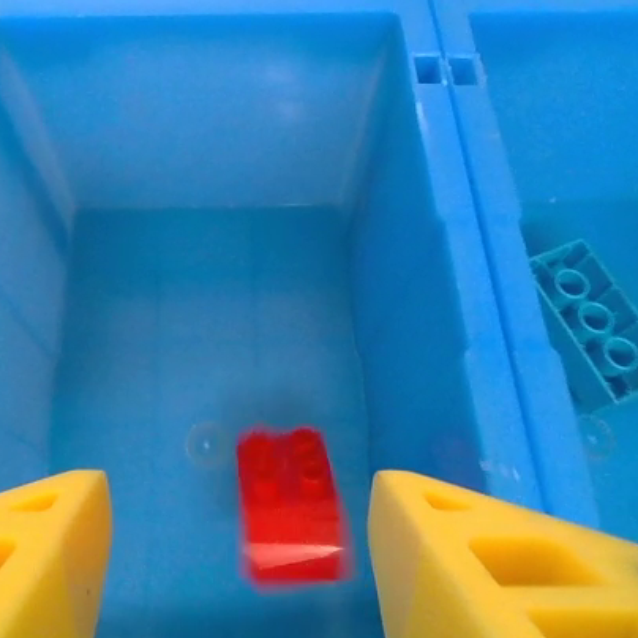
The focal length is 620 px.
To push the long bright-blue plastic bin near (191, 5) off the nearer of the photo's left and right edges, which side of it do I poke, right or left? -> right
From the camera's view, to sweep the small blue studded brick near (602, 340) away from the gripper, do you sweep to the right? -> yes
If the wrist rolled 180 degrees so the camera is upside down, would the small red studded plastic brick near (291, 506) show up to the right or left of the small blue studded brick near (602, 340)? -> right
